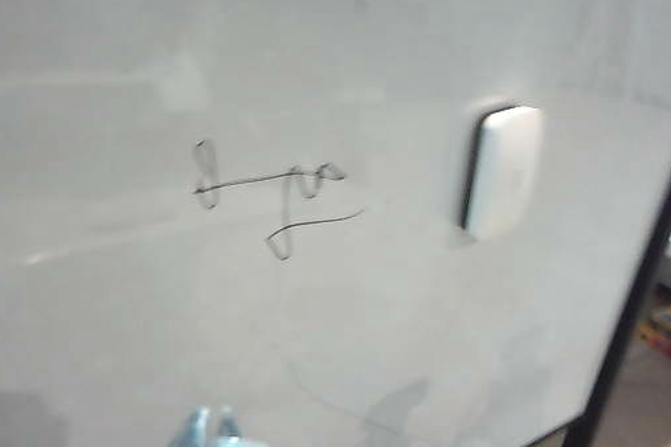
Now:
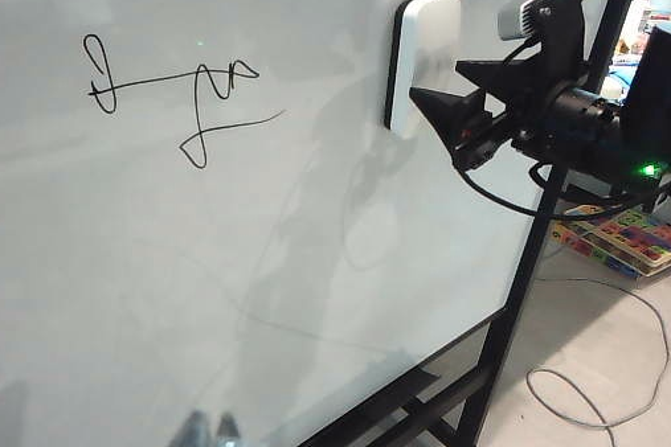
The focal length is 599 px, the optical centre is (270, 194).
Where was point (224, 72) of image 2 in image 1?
[312, 174]
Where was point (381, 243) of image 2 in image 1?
[453, 339]
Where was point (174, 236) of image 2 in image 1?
[253, 319]
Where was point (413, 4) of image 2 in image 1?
[494, 117]
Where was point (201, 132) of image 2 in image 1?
[286, 228]
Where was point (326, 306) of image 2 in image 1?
[393, 397]
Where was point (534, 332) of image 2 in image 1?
[618, 441]
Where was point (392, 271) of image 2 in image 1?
[463, 368]
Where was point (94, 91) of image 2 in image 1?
[197, 190]
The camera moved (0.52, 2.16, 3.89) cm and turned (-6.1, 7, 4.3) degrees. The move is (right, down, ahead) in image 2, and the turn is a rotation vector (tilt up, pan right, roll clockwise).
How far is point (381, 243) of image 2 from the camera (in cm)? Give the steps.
Match in image 1: (453, 339)
Lens distortion: small
Without the rotation = (453, 339) rotated by (6.1, -7, -4.3) degrees = (380, 259)
Parallax in y = 259 - 243 = 16 px
Pixels from centre = 259 - 194 = 65 px
Depth = (focal length * move down - pixels from centre * move ahead) / parallax = (599 * 2.16 - 65 * 3.89) / 16 = (1293.84 - 252.85) / 16 = 1040.99 / 16 = 65.1 cm
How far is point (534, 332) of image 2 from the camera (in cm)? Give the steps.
Match in image 1: (618, 441)
Lens distortion: small
Without the rotation = (618, 441) rotated by (6.1, -7, -4.3) degrees = (530, 336)
Parallax in x = 530 - 534 = -4 px, too small to triangulate
Depth by eye ≈ 189.3 cm
